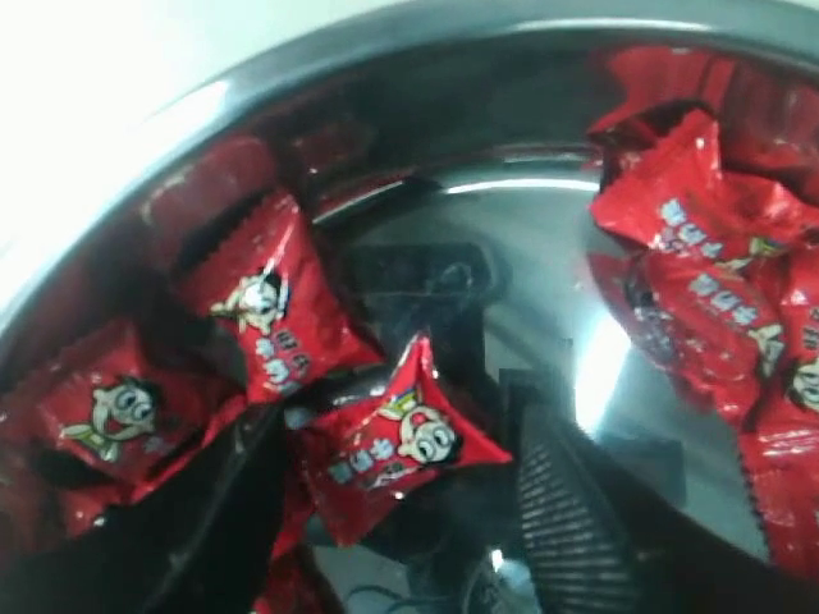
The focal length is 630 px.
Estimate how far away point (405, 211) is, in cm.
13.3
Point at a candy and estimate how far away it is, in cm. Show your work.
Pixel: (262, 284)
Opposite edges: (230, 235), (309, 382)
Apparent span = sqrt((309 - 230)^2 + (382 - 235)^2) = 167 px
True span ≈ 3.1 cm
Distance from the camera = focal length * true span / apparent span = 630 * 3.1 / 167 = 11.7 cm
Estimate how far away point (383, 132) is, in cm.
11.2
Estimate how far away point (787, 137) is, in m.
0.113
